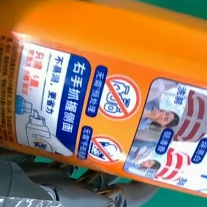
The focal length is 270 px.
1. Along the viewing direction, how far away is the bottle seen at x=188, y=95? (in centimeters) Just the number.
9.7
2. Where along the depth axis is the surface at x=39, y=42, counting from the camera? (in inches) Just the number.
4.0
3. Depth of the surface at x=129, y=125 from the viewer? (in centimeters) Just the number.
10.3
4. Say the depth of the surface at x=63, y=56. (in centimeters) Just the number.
10.0
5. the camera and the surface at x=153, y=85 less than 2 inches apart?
no
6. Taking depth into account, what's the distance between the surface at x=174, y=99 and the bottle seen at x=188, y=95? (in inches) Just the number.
0.2
